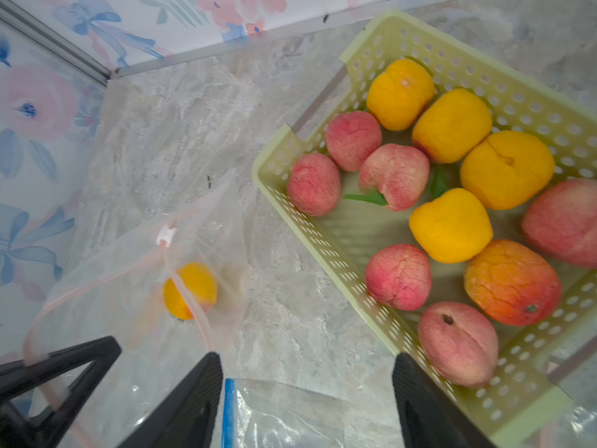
Question: Scanning the photo from top to bottom, which of the orange-red peach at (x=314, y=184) or the yellow fruit at (x=401, y=92) would you reach first? Format: JSON
Answer: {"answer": "the yellow fruit"}

Question: If the camera were rotated 180 degrees about its viewing axis, would the yellow fruit at (x=401, y=92) appear to the left of the gripper? Format: JSON
Answer: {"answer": "yes"}

